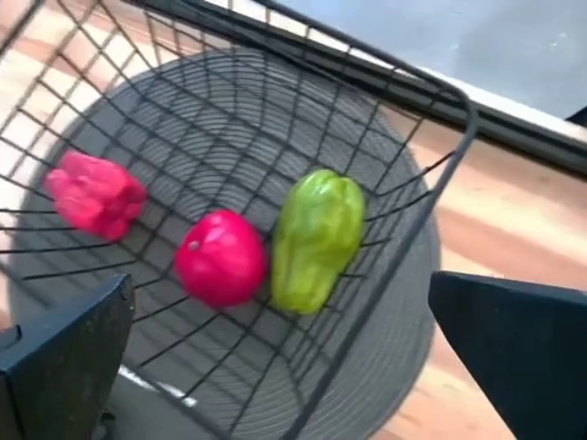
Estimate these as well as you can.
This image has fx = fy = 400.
Q: Is the red apple's center x pixel coordinate less than the red pepper at (97,196)'s?
A: no
Q: To nest the red apple onto the green pepper at (317,238), which horizontal direction must the red apple move as the camera sees it: left or right?
A: right
Q: If a line-scan sensor read this frame column by column starting from the right edge, which would it capture first, the red pepper at (97,196) or the green pepper at (317,238)?
A: the green pepper
